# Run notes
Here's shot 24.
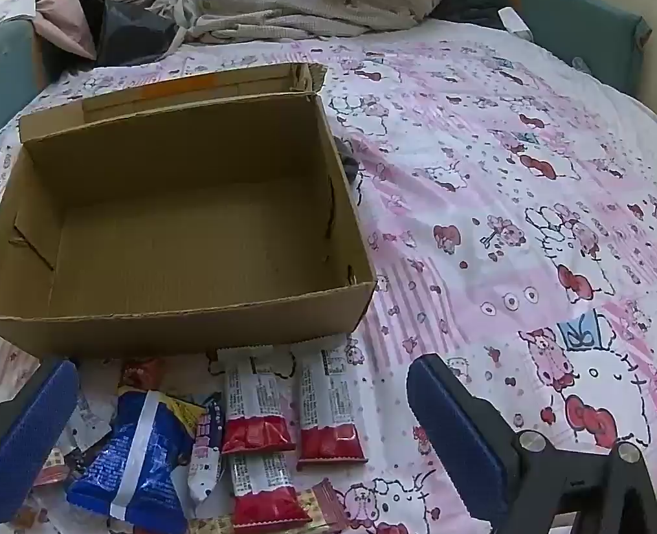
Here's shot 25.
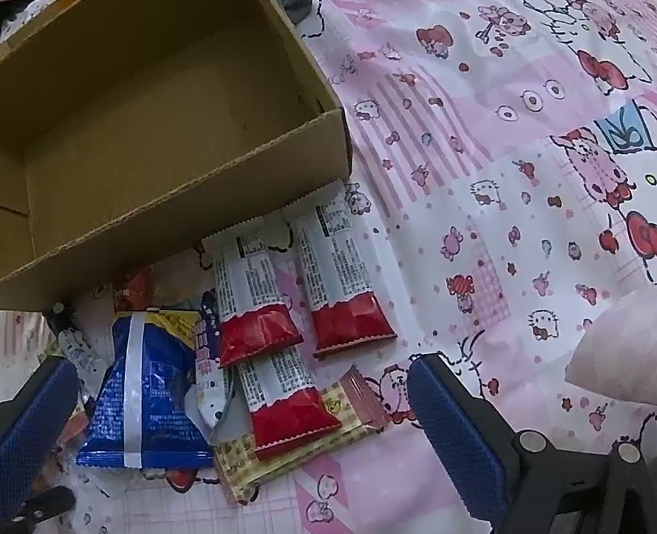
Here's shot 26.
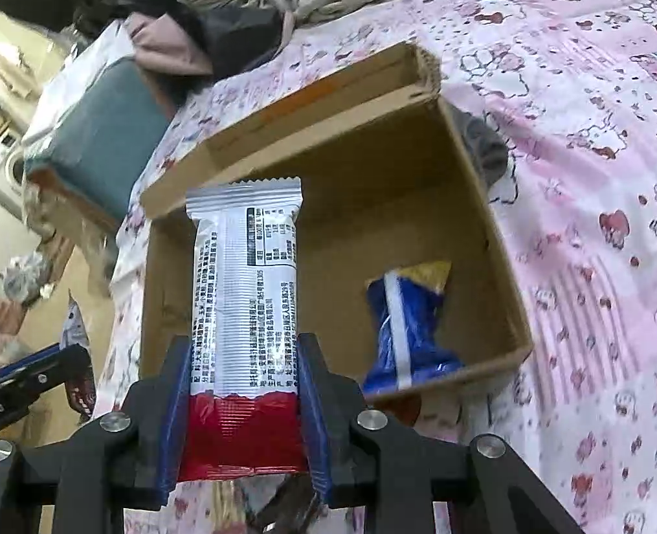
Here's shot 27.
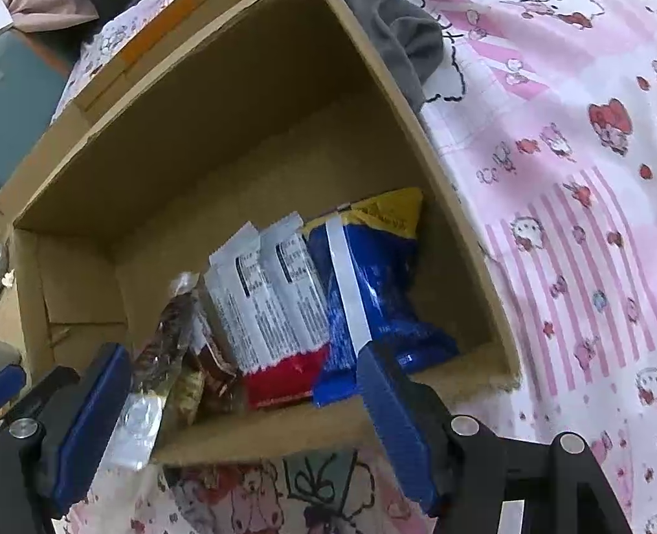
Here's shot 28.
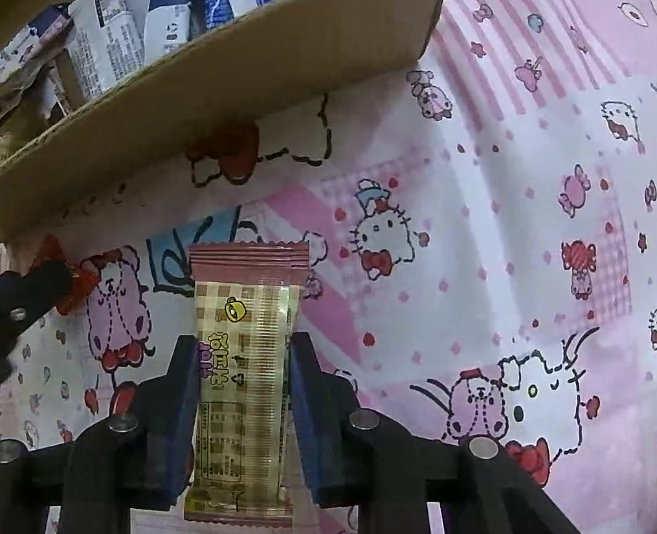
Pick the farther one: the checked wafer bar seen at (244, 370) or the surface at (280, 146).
Of the checked wafer bar seen at (244, 370) and the surface at (280, 146), the one farther from the camera is the surface at (280, 146).
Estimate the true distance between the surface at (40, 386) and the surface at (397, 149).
The surface at (397, 149) lies at a distance from the surface at (40, 386) of about 9.0 in.
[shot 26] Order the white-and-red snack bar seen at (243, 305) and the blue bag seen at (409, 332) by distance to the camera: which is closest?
In the comparison between the white-and-red snack bar seen at (243, 305) and the blue bag seen at (409, 332), the closer to the camera is the white-and-red snack bar.
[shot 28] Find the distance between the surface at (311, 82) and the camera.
The distance between the lens and the surface at (311, 82) is 5.4 in.
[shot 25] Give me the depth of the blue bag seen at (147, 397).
The camera is separated from the blue bag seen at (147, 397) by 7.5 in.
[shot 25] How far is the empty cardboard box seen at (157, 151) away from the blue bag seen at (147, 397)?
Measured in 3D, the distance from the empty cardboard box seen at (157, 151) to the blue bag seen at (147, 397) is 7.5 in.
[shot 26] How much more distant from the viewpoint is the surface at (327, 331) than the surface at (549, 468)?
Relative to the camera, the surface at (327, 331) is deeper than the surface at (549, 468) by 5.4 in.
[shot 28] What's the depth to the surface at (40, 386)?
The camera sees the surface at (40, 386) at a depth of 7.2 in.
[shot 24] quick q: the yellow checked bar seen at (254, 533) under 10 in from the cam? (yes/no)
Yes.
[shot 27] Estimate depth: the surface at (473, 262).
From where the picture was taken, the surface at (473, 262) is about 4.8 in away.
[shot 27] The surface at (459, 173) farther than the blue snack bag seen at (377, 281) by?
Relative to the camera, the surface at (459, 173) is deeper than the blue snack bag seen at (377, 281) by 1.5 in.
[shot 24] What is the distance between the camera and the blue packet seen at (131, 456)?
The distance between the lens and the blue packet seen at (131, 456) is 7.7 in.
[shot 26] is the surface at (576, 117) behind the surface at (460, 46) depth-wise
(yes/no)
No.
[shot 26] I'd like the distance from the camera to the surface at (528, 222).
The distance between the lens and the surface at (528, 222) is 12.5 in.
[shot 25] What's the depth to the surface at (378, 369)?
The distance from the camera to the surface at (378, 369) is 8.2 in.
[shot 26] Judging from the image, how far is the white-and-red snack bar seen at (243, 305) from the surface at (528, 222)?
Taking depth into account, the white-and-red snack bar seen at (243, 305) and the surface at (528, 222) are 11.4 in apart.
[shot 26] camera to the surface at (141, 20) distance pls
The estimated depth of the surface at (141, 20) from the camera is 33.7 in.
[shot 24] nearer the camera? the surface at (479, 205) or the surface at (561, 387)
In the comparison between the surface at (479, 205) and the surface at (561, 387), the closer to the camera is the surface at (561, 387).
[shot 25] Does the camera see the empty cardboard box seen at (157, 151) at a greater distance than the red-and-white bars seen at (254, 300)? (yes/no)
Yes.
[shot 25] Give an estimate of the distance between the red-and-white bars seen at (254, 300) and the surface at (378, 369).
The actual distance between the red-and-white bars seen at (254, 300) and the surface at (378, 369) is close to 3.0 in.
